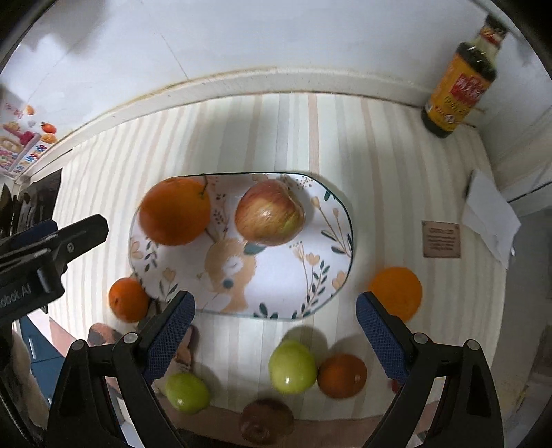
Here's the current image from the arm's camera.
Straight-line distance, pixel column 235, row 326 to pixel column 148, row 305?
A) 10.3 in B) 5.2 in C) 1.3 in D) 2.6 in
B) 5.2 in
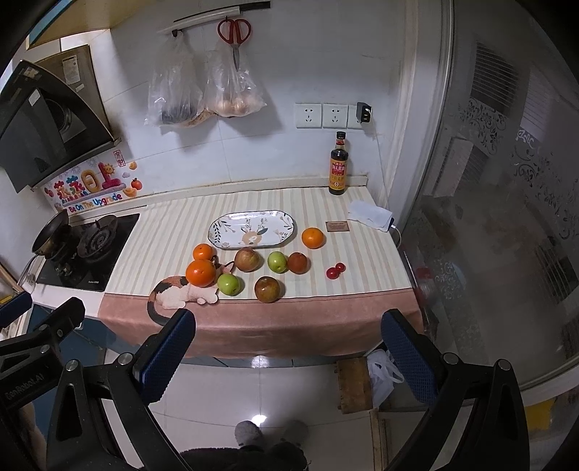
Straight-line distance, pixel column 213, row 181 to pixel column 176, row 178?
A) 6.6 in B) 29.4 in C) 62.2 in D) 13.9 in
A) 6.6 in
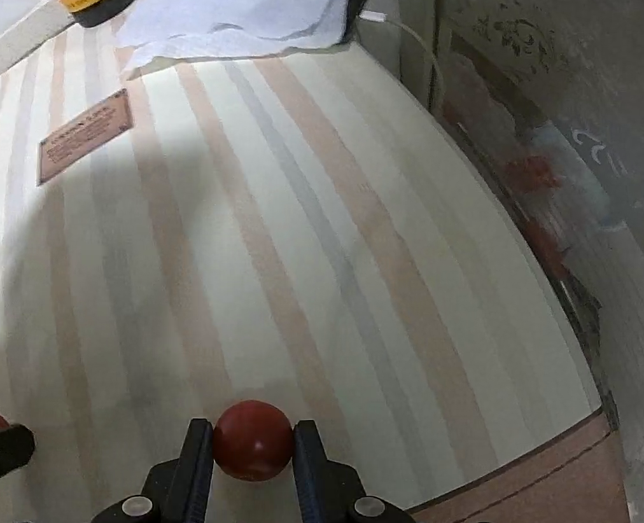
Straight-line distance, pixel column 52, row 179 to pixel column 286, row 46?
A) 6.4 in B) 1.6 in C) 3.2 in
A) 6.4 in
